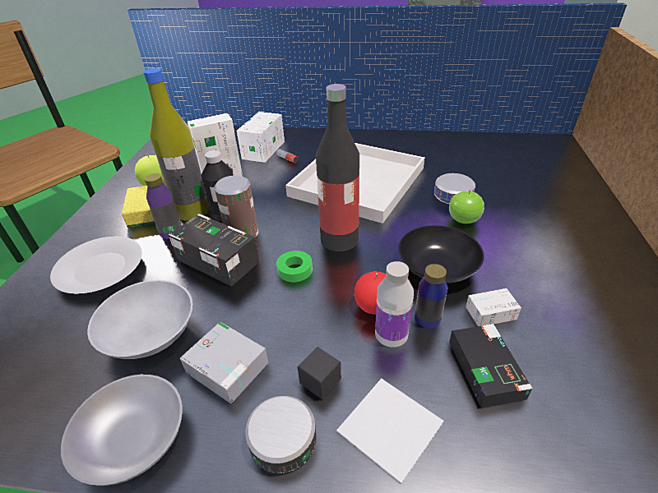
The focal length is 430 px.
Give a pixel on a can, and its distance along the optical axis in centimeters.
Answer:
(281, 434), 51.0 centimeters

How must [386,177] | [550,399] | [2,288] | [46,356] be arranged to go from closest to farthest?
[550,399]
[46,356]
[2,288]
[386,177]

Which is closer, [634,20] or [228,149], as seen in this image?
[228,149]

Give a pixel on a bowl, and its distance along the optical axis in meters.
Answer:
(442, 251), 0.804 meters

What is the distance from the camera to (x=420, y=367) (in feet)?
2.019

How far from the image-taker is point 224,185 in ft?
2.592

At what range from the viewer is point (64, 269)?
0.791m

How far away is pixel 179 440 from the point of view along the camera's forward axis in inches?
21.45

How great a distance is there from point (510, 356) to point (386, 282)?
0.202 meters

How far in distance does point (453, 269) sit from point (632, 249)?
0.348m

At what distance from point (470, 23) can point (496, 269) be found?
2.110 feet

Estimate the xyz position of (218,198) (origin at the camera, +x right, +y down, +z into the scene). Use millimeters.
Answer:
(-205, -89, 789)

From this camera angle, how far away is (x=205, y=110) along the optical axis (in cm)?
127.0

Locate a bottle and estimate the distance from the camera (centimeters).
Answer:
(394, 306), 58.7 centimeters

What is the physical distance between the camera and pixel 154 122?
0.795 m

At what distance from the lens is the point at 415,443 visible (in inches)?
20.76

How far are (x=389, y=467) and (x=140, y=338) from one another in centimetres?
41.9

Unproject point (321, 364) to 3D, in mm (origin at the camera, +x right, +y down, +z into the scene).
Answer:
(-11, 159, 576)

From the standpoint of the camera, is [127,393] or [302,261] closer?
[127,393]

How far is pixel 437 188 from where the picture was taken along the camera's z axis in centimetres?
93.0
